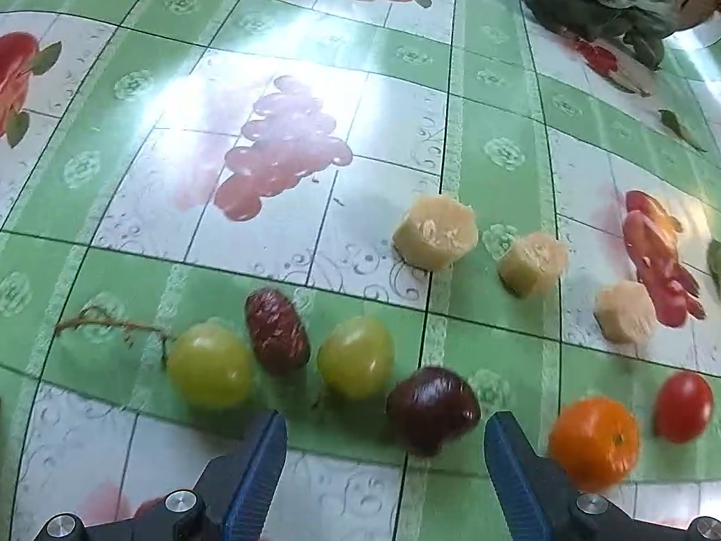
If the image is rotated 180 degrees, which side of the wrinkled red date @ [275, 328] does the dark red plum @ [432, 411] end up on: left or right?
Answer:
left
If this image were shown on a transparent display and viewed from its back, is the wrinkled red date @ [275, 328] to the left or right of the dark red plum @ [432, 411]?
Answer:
right
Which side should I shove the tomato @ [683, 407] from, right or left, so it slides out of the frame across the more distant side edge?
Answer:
right
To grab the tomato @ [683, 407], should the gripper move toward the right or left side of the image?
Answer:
right
